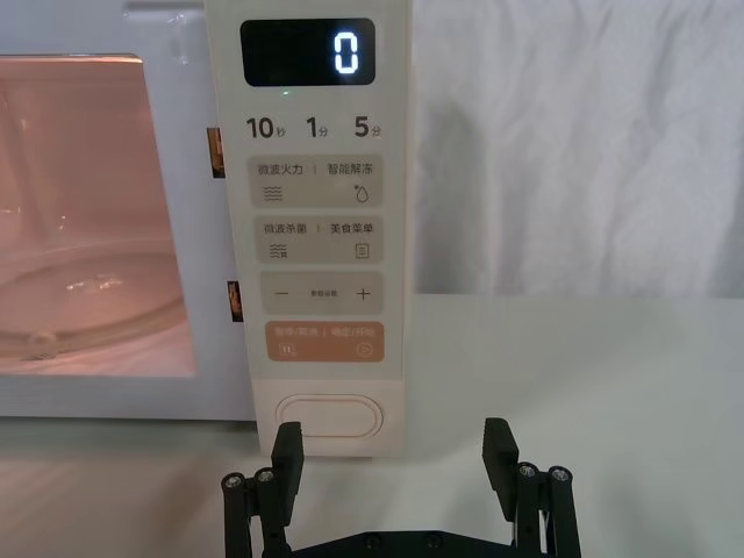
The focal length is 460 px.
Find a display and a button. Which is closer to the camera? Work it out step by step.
Display: at (285, 51), depth ≈ 17.9 cm
Button: at (327, 415), depth ≈ 24.6 cm
Depths: 17.9 < 24.6
Closer to the camera: display
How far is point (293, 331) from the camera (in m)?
0.227
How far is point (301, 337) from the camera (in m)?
0.228
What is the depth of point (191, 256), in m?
0.214
